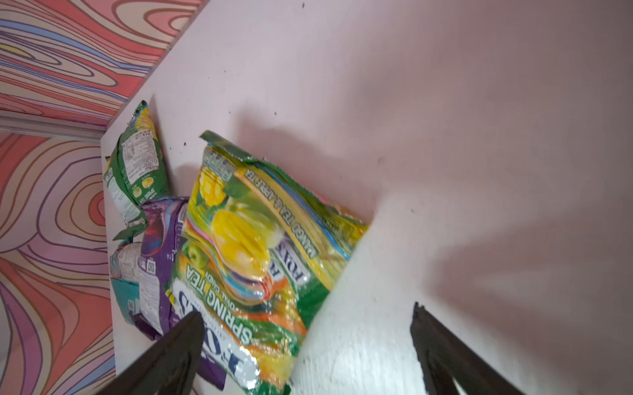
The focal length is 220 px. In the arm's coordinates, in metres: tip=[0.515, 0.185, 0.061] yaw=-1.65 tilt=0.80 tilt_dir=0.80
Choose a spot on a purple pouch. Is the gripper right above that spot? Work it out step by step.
Purple pouch: at (165, 211)
Where the gripper would land: (355, 290)
Gap right in the picture ≈ -0.181 m
Gap up in the picture ≈ 0.038 m
Picture right, in the arm's axes = (cos(yaw), sin(yaw)) = (cos(-1.65), sin(-1.65)) = (-0.079, -0.997)
Picture up, in the arm's axes = (-sin(yaw), cos(yaw)) = (0.997, -0.079)
Move = gap right × picture right + gap up × picture up = -0.181 × (-0.079, -0.997) + 0.038 × (0.997, -0.079) = (0.052, 0.177) m
New position = tip + move = (0.515, 0.185) + (0.052, 0.177) = (0.567, 0.362) m
Distance to move = √(0.052² + 0.177²) = 0.184 m
Lined up (within 0.02 m)? 0.184 ≥ 0.02, so no
